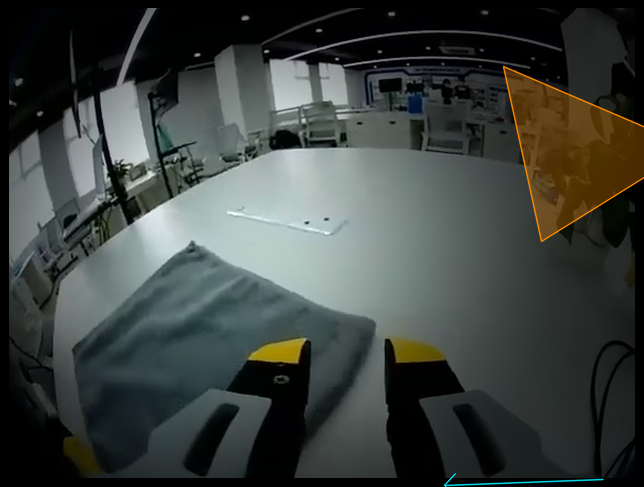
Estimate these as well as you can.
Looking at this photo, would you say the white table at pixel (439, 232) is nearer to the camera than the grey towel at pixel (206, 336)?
No
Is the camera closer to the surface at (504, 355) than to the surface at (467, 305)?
Yes
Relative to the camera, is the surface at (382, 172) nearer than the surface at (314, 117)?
Yes
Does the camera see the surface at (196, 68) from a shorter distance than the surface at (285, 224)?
No
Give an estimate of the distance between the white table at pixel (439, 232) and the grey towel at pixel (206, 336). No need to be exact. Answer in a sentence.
The vector from the white table at pixel (439, 232) to the grey towel at pixel (206, 336) has a length of 34 centimeters.
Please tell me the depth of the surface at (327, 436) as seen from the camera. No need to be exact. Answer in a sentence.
Judging by eye, the surface at (327, 436) is 13 centimeters from the camera.
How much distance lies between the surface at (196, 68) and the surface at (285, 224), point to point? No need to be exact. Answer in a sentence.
The actual distance between the surface at (196, 68) and the surface at (285, 224) is close to 545 centimeters.
